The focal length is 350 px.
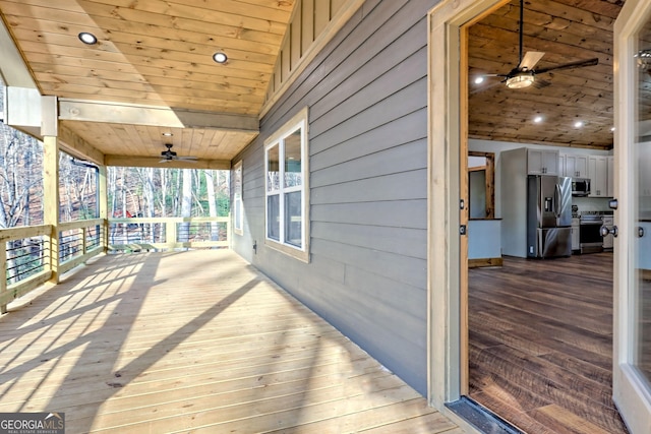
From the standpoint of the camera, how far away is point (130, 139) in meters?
6.32

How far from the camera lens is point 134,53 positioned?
13.3 ft

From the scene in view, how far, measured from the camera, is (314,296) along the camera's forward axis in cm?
342

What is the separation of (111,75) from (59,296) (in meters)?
2.78

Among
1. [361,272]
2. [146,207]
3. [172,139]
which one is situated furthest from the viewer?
[146,207]

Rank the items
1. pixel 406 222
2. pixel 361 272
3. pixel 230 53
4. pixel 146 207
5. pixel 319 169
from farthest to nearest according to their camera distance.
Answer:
pixel 146 207 → pixel 230 53 → pixel 319 169 → pixel 361 272 → pixel 406 222

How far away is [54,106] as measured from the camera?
4.66 m

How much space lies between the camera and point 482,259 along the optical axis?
5.95 meters

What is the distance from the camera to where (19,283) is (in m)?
3.95

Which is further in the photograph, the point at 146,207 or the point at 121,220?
the point at 146,207

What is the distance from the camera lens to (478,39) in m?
4.68

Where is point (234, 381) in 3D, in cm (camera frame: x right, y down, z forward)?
(-53, 97, 203)

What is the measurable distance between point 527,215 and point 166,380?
23.5 feet

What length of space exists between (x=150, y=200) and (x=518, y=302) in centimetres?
1573

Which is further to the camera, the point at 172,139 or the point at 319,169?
the point at 172,139

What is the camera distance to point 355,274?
2.60 m

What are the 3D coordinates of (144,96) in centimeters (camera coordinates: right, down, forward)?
(-252, -169, 483)

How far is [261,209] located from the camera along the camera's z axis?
18.4 feet

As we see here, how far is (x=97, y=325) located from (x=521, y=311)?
3905 mm

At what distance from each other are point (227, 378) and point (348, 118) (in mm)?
1979

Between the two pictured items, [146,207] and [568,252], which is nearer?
[568,252]

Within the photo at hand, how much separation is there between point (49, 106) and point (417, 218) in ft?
17.2

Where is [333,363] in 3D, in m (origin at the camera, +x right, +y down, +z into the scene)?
(0.05, 0.96, 2.27)
